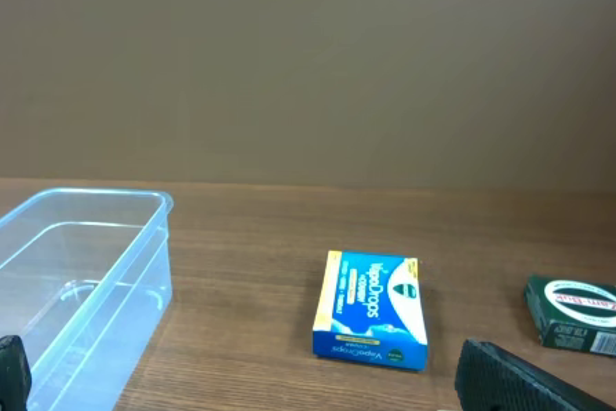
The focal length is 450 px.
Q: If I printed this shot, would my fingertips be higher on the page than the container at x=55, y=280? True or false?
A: False.
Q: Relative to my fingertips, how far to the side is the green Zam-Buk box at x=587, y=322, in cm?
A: 25.0 cm to the right.
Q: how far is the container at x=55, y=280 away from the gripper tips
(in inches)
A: 14.7 in.
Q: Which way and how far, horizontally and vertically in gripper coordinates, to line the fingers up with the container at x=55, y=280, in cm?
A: 18.8 cm to the left, then 17.4 cm down.
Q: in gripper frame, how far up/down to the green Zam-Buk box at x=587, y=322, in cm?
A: 15.4 cm down.
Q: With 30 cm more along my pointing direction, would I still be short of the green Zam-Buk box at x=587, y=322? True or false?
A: False.
